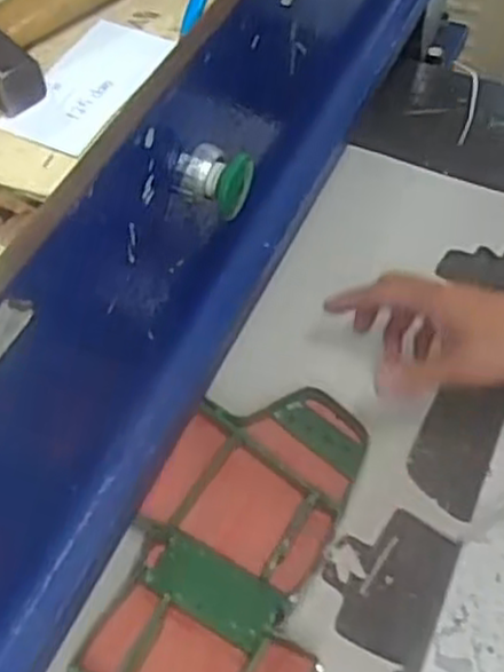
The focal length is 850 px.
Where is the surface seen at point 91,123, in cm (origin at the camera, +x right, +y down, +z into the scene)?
(-7.5, -10.0, 38.9)

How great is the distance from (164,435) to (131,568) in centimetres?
12.1

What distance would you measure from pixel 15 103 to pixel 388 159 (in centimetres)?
48.1

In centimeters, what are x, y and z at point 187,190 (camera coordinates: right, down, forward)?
(-3.5, -7.9, 45.6)

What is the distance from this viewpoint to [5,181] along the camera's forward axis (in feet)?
1.228

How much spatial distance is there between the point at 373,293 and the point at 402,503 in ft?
0.480

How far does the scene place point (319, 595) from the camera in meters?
0.591

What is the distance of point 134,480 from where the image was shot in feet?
1.638

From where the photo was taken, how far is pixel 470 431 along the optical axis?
2.081 feet

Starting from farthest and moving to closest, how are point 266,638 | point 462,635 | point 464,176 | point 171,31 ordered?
point 464,176 → point 462,635 → point 266,638 → point 171,31

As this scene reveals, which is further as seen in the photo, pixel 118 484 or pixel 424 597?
pixel 424 597

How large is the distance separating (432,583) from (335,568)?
6.5cm

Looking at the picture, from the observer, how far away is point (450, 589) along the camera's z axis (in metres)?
0.616

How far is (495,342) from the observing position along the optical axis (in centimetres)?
55.8

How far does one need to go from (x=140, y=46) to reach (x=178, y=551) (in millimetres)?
329

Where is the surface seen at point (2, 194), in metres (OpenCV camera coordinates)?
(-0.112, -0.064, 0.376)

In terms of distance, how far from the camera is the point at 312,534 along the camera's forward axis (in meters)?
0.582

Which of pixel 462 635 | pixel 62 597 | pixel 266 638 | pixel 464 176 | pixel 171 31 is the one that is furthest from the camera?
pixel 464 176

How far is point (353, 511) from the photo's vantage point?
611 mm

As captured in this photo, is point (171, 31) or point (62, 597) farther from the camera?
point (62, 597)

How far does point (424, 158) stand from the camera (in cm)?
80.5

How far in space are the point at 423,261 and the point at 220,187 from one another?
0.349 meters

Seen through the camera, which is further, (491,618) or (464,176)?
(464,176)
